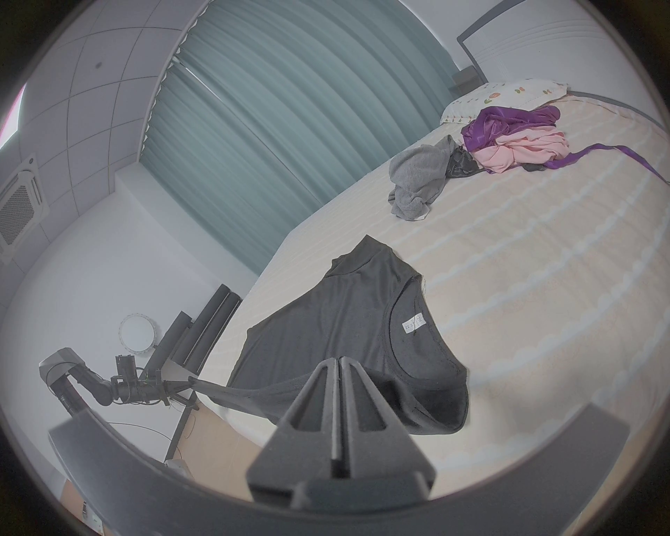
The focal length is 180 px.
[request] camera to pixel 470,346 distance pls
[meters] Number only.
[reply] 0.163
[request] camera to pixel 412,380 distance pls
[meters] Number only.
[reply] 0.173
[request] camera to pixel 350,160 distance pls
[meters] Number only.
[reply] 1.424
